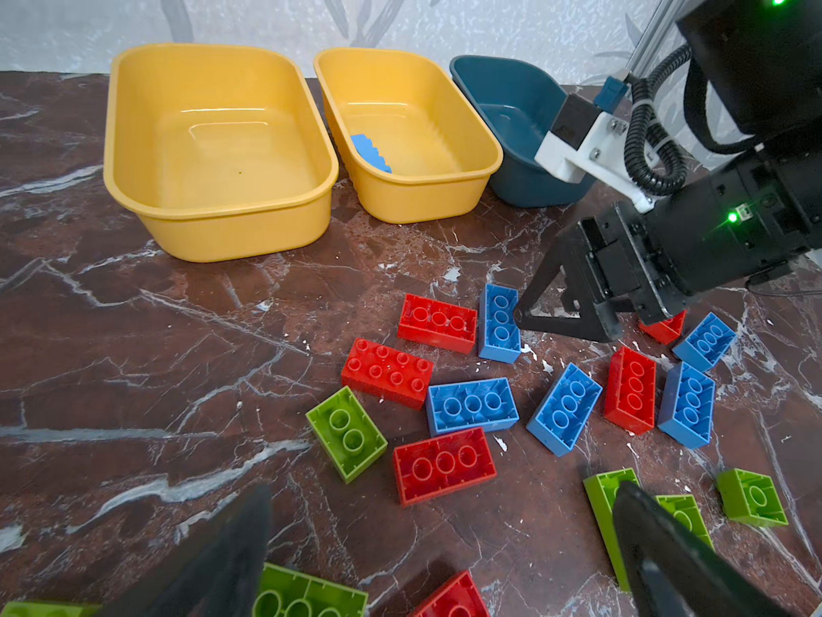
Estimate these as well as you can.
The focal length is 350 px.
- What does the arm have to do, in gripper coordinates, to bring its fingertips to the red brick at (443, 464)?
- Right: 0.4 centimeters, down: 10.7 centimeters and forward: 10.4 centimeters
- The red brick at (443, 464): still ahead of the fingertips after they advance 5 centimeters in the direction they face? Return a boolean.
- True
